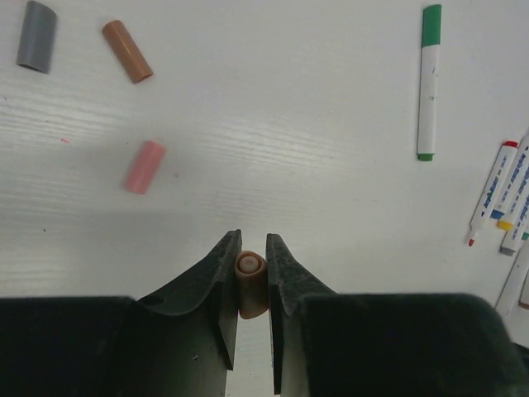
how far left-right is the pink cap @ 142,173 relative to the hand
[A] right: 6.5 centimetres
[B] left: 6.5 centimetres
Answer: B
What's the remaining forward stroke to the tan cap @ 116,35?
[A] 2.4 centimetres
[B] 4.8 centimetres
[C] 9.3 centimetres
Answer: C
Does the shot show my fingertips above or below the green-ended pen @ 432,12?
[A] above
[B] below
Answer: B
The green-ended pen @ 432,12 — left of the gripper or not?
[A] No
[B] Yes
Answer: A
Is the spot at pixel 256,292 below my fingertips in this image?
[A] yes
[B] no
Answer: A
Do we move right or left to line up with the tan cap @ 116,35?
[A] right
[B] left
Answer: B
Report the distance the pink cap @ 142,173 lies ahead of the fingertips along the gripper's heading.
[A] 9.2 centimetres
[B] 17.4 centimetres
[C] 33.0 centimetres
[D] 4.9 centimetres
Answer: D
